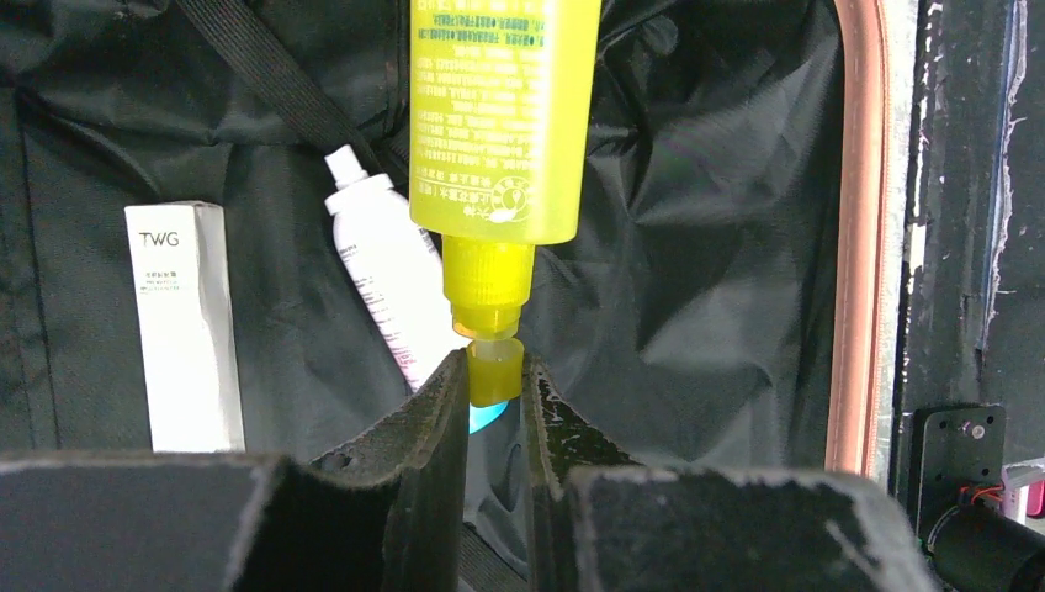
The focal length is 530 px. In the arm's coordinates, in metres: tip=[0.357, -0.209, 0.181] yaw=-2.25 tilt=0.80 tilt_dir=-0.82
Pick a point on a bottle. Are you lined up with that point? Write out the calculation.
Bottle: at (502, 52)
Where the gripper would land, going straight down: (499, 361)
Offset right in the picture ≈ -0.004 m
Offset up in the picture ≈ 0.073 m
Picture right, in the arm's axes = (cos(yaw), sin(yaw)) = (cos(-2.25), sin(-2.25)) = (-0.628, -0.778)
Picture up, in the arm's axes = (-sin(yaw), cos(yaw)) = (0.778, -0.628)
Move = offset right * picture right + offset up * picture up = -0.004 * (-0.628, -0.778) + 0.073 * (0.778, -0.628) = (0.059, -0.043) m
New position = tip + move = (0.357, -0.209) + (0.059, -0.043) = (0.416, -0.252) m
Distance to move = sqrt(0.059^2 + (-0.043)^2) = 0.073 m
Lined up (within 0.02 m)? 0.073 >= 0.02, so no
